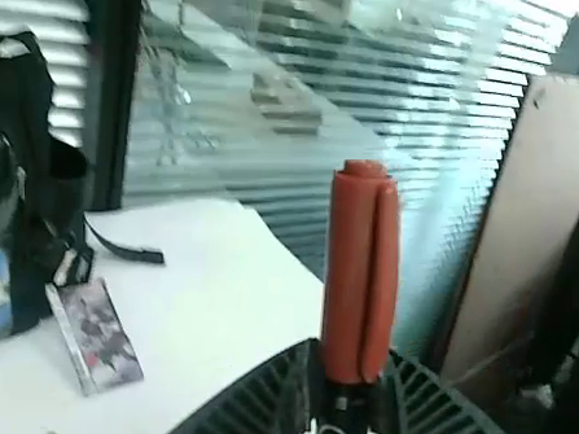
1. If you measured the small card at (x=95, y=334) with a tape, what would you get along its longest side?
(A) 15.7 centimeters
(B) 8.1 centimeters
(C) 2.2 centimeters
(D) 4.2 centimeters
B
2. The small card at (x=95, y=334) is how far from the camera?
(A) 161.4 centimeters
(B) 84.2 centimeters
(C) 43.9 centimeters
C
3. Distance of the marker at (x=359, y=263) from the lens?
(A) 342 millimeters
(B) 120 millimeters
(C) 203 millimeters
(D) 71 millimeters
B
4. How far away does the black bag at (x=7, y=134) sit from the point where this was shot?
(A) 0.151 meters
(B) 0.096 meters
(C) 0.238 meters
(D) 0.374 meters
D
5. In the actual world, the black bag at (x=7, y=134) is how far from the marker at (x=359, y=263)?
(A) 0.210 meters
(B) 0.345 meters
B
